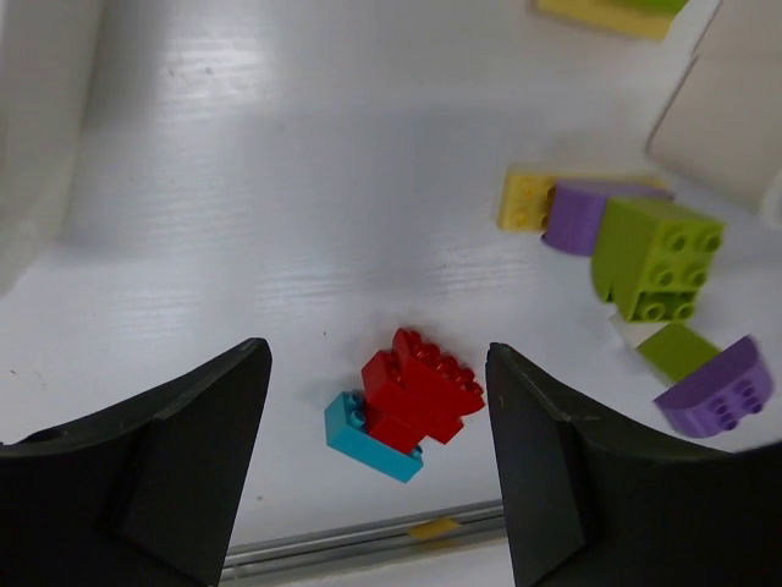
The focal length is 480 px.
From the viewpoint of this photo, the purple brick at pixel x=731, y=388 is 10.1 inches away.
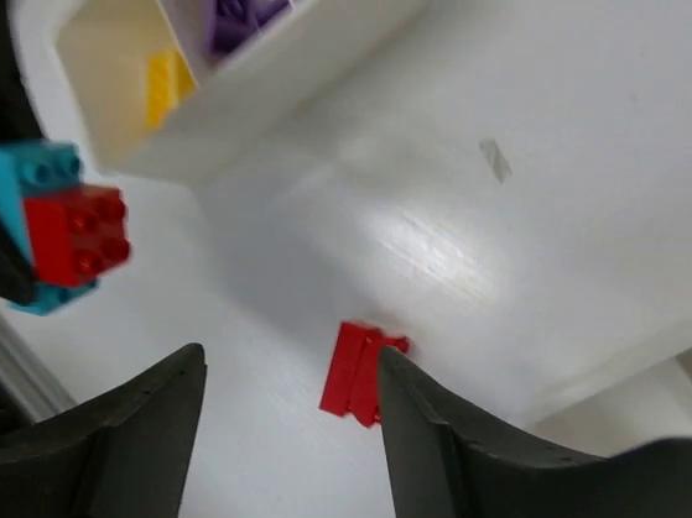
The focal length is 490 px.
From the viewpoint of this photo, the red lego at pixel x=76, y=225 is 6.7 inches away.
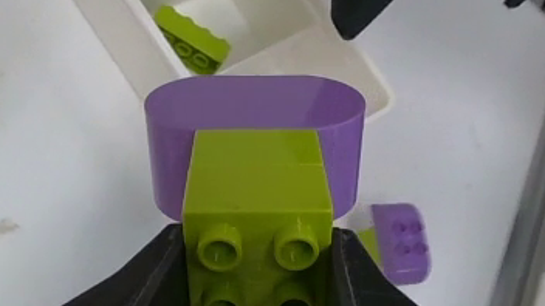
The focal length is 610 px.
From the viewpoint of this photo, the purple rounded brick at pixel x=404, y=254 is 17.3 inches away.
